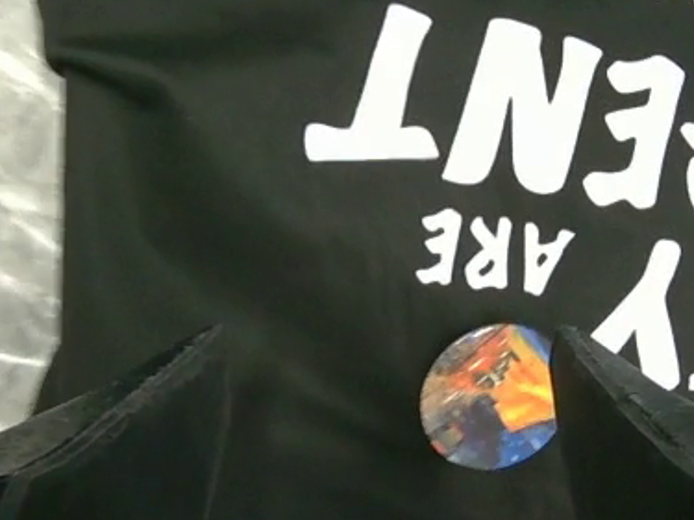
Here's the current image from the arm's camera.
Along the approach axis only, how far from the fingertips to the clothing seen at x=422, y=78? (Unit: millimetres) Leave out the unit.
79
